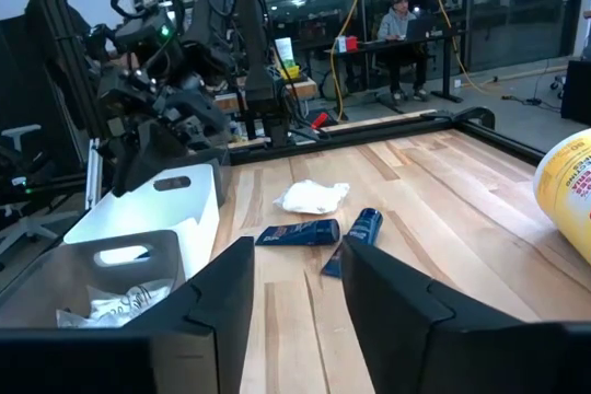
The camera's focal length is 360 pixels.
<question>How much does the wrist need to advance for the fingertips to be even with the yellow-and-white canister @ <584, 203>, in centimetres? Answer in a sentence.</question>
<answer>Counting only the direction the gripper points, the yellow-and-white canister @ <584, 203> is ahead of the jaw tips by 16.8 centimetres.</answer>
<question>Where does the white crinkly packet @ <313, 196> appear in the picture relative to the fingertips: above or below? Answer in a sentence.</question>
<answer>In the picture, the white crinkly packet @ <313, 196> is above the fingertips.</answer>
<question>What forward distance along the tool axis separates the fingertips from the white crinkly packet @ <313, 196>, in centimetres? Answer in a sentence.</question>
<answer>Ignoring sideways offset, the white crinkly packet @ <313, 196> is ahead of the fingertips along the gripper's pointing direction by 38.3 centimetres.</answer>
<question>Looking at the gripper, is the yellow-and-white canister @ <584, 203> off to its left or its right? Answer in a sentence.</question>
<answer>In this image, the yellow-and-white canister @ <584, 203> sits on the gripper's right.</answer>
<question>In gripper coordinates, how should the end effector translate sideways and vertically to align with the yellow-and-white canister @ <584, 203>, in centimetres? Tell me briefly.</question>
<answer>You'd move 23.9 centimetres right and 4.7 centimetres down.</answer>
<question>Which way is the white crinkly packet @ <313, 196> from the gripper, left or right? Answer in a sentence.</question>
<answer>With the gripper as reference, the white crinkly packet @ <313, 196> sits to the right.</answer>
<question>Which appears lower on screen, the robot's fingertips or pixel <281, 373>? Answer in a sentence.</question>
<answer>In the photo, pixel <281, 373> appears lower than the robot's fingertips.</answer>
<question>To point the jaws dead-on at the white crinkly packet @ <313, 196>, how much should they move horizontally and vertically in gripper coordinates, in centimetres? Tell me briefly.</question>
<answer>Go 4.8 centimetres right and 12.2 centimetres down.</answer>
